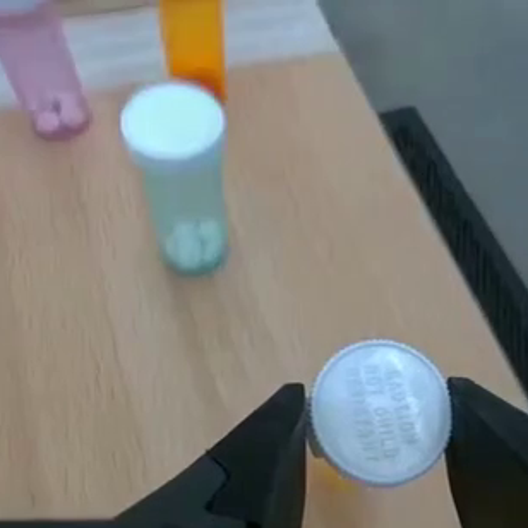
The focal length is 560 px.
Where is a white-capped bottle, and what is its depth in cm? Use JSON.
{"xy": [378, 414], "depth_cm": 9.8}
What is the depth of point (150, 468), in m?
0.161
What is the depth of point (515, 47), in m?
1.675
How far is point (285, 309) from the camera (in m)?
0.189
